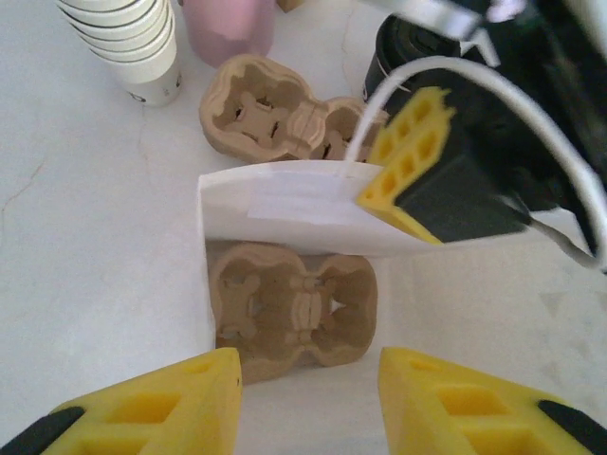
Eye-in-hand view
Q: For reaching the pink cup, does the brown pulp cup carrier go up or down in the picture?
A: Up.
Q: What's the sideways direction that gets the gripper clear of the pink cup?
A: Right.
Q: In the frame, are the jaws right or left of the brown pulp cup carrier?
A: Right.
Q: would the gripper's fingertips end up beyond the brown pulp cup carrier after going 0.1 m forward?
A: Nope.
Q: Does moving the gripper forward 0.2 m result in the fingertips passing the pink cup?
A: Nope.
